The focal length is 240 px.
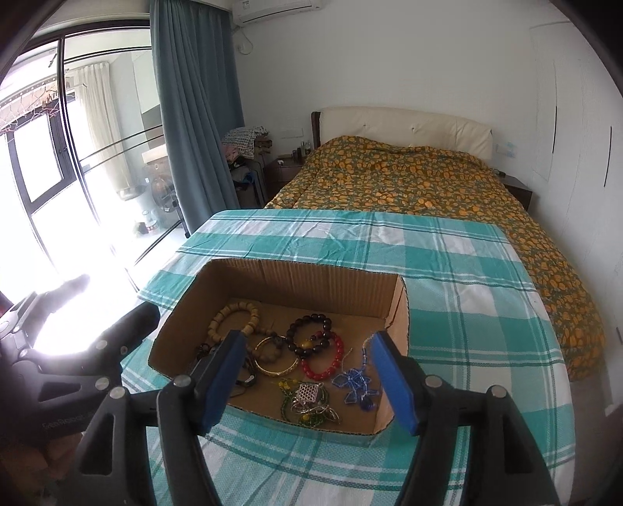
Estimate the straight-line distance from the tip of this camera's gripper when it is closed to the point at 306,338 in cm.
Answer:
21.4

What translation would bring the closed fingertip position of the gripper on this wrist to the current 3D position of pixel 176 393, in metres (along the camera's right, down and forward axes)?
(-0.048, 0.008, -0.062)

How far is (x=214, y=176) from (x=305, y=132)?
3.467ft

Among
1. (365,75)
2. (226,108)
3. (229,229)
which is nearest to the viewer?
(229,229)

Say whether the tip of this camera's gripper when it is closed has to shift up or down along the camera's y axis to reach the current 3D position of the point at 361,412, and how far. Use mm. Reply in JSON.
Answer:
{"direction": "down", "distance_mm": 130}

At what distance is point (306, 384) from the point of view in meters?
0.266

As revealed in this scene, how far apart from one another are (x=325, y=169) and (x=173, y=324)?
5.646 feet

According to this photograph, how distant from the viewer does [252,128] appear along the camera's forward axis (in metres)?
2.071

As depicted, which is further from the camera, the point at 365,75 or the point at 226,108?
the point at 226,108

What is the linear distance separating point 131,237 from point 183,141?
5.792 feet

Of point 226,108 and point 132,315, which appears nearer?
point 132,315

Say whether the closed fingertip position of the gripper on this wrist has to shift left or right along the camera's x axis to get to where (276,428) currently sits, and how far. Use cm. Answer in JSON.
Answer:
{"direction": "left", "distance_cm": 3.7}

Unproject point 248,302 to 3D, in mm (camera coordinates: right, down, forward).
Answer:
(-100, 56, 397)

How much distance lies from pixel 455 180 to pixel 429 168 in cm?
22.6

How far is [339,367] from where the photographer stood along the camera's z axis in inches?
11.32

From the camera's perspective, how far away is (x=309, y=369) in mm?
289

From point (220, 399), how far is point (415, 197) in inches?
58.05

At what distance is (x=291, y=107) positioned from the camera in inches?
77.48

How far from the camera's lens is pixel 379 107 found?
169.8 cm

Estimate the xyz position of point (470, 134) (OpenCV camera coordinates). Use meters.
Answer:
(1.444, -1.198, 1.500)

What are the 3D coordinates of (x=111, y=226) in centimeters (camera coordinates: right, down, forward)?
(-231.4, -50.3, 209.9)

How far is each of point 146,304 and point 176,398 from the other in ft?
0.241

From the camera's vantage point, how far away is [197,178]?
153.2 cm

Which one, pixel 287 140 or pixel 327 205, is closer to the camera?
pixel 327 205

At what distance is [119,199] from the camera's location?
6.961 ft

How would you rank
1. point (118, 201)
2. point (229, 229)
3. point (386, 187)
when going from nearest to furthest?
1. point (229, 229)
2. point (386, 187)
3. point (118, 201)

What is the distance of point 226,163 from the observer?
1.748 meters
